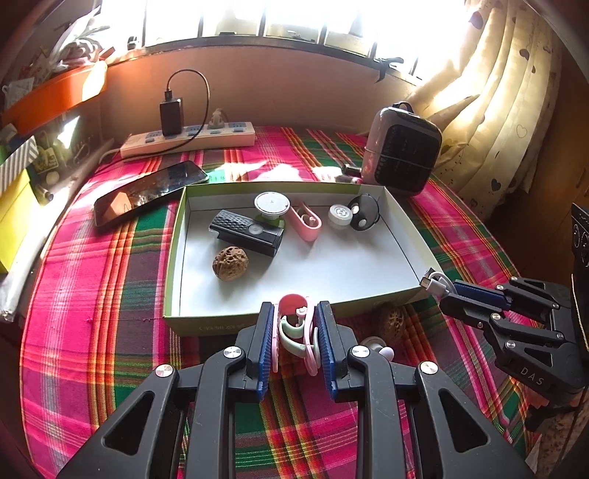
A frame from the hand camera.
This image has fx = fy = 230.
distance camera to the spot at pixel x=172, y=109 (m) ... 0.290
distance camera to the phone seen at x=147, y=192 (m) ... 0.234
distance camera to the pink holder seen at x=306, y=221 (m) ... 0.239
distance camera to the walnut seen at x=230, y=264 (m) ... 0.173
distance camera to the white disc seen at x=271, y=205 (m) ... 0.211
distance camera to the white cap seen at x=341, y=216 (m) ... 0.238
